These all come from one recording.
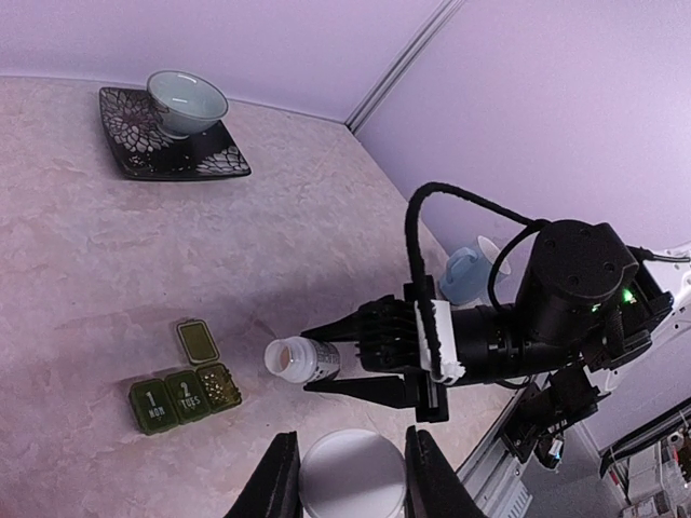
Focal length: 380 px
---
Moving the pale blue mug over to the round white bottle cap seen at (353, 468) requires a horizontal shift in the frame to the left.
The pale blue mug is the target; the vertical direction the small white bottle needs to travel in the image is up.
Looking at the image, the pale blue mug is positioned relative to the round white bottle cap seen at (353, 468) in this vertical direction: up.
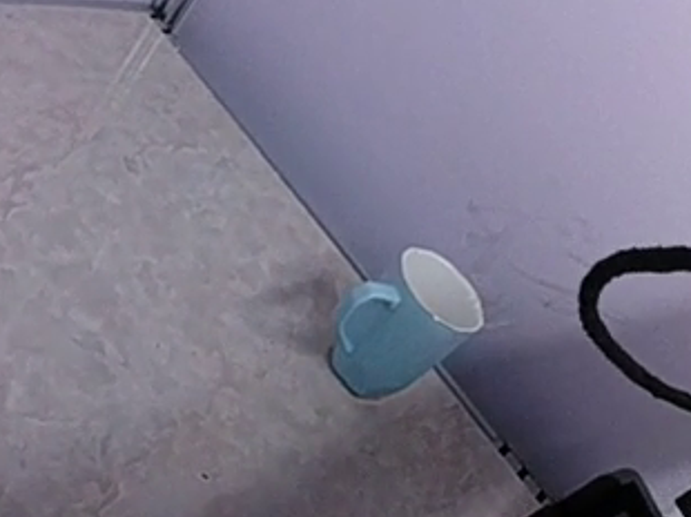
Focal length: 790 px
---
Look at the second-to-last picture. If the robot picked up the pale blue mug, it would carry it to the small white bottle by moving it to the left in the frame.
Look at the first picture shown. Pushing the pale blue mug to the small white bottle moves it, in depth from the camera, closer
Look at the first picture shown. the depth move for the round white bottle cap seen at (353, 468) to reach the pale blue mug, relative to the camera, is farther
